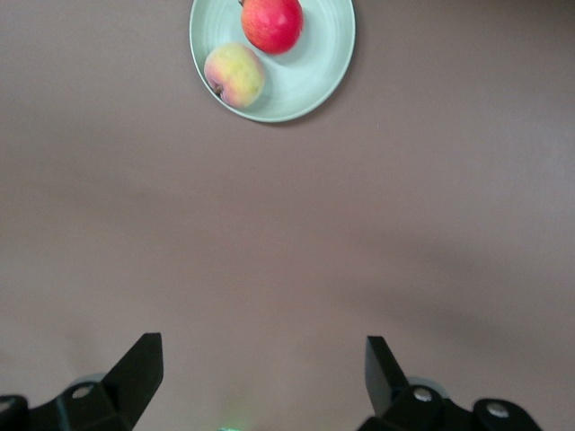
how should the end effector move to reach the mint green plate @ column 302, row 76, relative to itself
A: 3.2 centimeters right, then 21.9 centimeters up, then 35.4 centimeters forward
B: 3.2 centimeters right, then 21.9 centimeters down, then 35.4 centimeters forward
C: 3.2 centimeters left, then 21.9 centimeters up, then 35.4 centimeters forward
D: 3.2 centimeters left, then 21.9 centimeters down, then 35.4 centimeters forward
A
